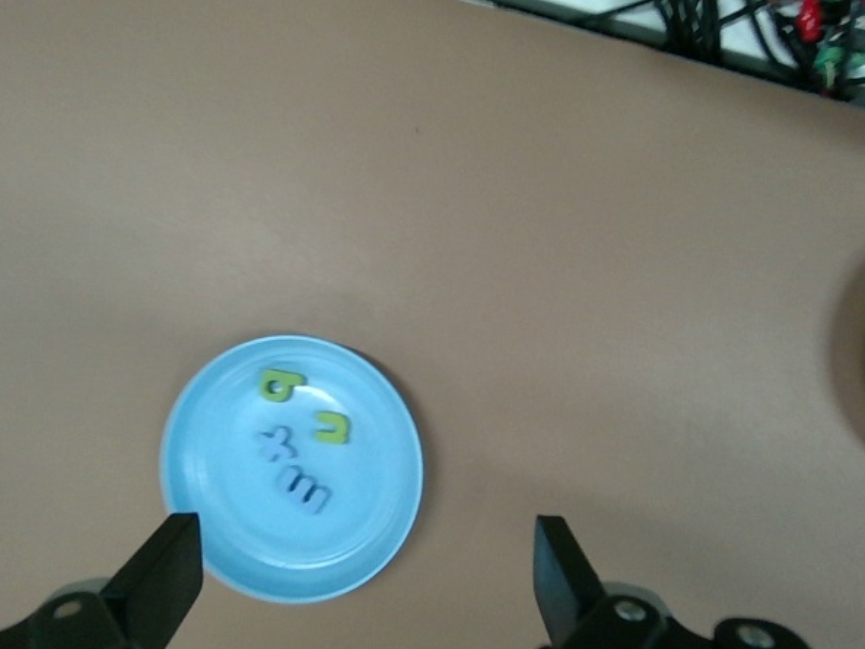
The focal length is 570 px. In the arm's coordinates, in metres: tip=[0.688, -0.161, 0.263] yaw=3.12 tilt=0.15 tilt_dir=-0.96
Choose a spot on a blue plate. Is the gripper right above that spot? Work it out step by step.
Blue plate: at (292, 444)
Where the gripper would land: (421, 425)
Gap right in the picture ≈ -0.100 m
Gap up in the picture ≈ -0.013 m
Picture right, in the arm's axes = (cos(yaw), sin(yaw)) = (cos(3.12), sin(3.12)) = (-1.000, 0.022)
Picture up, in the arm's axes = (-sin(yaw), cos(yaw)) = (-0.022, -1.000)
Move = gap right · picture right + gap up · picture up = -0.100 · (-1.000, 0.022) + (-0.013) · (-0.022, -1.000) = (0.100, 0.011) m
Goal = tip + move = (0.688, -0.161) + (0.100, 0.011) = (0.788, -0.150) m
Length of the move = √(0.100² + 0.011²) = 0.101 m
Lined up (within 0.02 m)? 0.101 ≥ 0.02, so no
